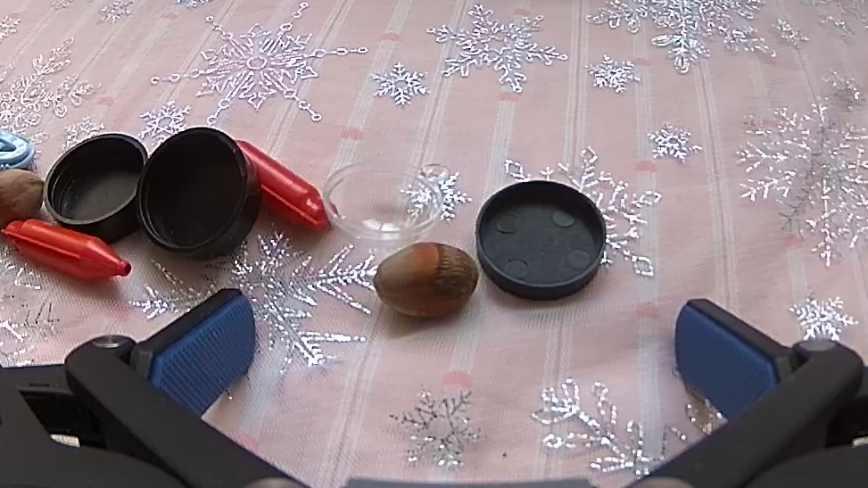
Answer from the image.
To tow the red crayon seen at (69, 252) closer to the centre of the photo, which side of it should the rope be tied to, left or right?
right
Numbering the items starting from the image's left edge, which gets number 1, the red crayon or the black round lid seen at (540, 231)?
the red crayon
